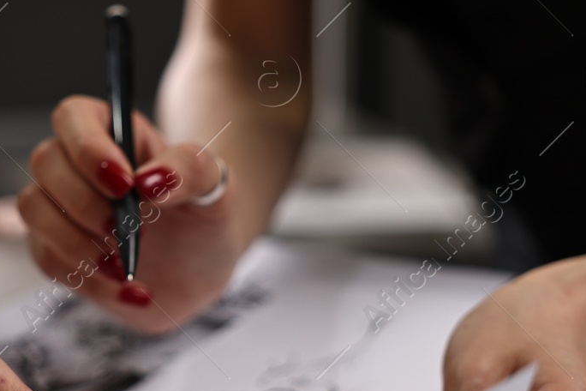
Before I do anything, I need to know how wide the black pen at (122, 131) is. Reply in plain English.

To grasp the black pen at (122, 131), the gripper must open about 0.4 inches.

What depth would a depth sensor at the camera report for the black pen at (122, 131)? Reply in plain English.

Seen from the camera, the black pen at (122, 131) lies at a depth of 26.5 inches.

